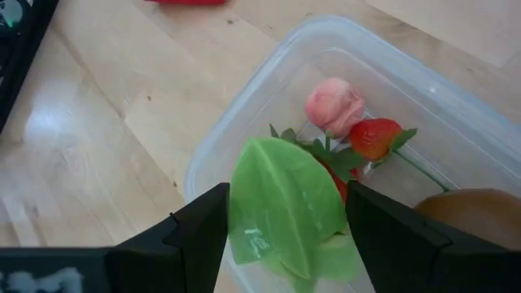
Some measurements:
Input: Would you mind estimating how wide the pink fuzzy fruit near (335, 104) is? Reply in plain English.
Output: The physical width of the pink fuzzy fruit near (335, 104) comes out to 2.9cm.
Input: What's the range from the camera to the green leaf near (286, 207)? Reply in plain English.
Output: From the viewpoint of this photo, the green leaf near (286, 207) is 9.1cm away.
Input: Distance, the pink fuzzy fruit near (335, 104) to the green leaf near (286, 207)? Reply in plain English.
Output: The distance separating the pink fuzzy fruit near (335, 104) and the green leaf near (286, 207) is roughly 7.5cm.
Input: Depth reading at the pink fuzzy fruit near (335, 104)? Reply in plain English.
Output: The pink fuzzy fruit near (335, 104) sits 14.3cm from the camera.
